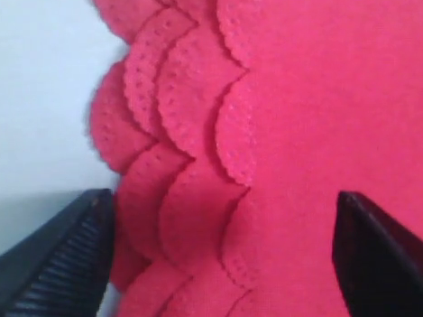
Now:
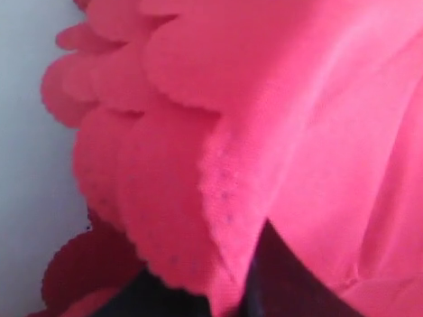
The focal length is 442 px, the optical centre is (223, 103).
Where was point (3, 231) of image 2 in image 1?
out of view
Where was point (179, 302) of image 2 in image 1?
on the gripper
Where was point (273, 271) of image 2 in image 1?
on the gripper
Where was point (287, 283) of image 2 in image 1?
on the gripper
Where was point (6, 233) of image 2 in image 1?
out of view
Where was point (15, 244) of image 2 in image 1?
out of view
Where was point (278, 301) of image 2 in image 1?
on the gripper
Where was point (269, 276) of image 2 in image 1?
on the gripper
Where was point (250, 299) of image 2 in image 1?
on the gripper
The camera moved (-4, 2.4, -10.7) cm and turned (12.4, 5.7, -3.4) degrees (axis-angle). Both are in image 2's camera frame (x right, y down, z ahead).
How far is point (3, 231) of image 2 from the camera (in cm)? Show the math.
Match in image 1: out of view, so can't triangulate
Depth by eye ≈ 18.6 cm
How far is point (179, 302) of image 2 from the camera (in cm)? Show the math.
Match in image 1: it moves with the camera, so can't triangulate
Depth by eye ≈ 6.7 cm
